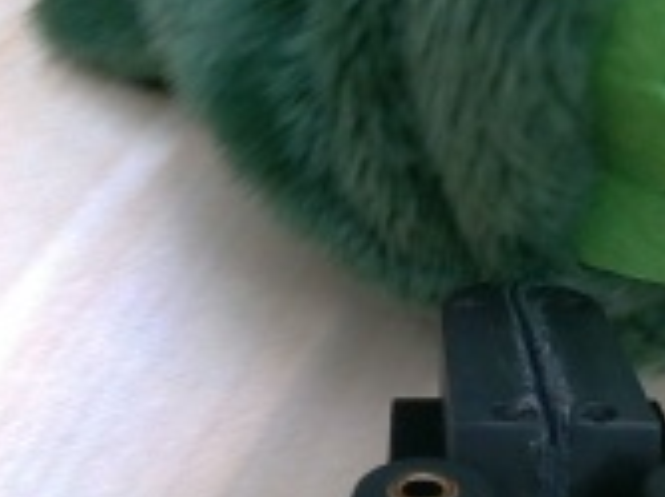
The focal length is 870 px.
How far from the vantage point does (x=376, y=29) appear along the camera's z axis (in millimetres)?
99

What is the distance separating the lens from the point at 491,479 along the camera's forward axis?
75 millimetres

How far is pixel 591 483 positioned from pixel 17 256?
0.313 feet

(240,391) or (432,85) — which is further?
(240,391)

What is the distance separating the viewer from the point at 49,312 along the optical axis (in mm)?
132

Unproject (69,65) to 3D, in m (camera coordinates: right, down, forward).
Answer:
(-0.043, -0.030, 0.153)

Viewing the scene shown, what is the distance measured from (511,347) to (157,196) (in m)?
0.07

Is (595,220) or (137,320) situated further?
(137,320)

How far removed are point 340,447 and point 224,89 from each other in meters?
0.05

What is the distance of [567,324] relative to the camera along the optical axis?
0.288 feet

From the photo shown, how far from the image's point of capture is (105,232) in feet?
0.45

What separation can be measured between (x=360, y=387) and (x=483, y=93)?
0.169ft

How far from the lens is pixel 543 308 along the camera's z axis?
91 millimetres

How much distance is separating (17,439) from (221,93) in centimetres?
5.7

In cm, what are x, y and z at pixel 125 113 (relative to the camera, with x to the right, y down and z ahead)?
(-3.3, -2.2, 14.9)

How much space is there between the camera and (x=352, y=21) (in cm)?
9.7

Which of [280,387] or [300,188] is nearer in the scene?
[300,188]

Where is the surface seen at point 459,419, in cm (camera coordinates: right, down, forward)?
(1.1, 1.5, 7.6)

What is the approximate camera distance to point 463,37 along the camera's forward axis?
0.09 meters

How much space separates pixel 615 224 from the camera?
87 mm

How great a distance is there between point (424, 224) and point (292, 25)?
0.088 feet
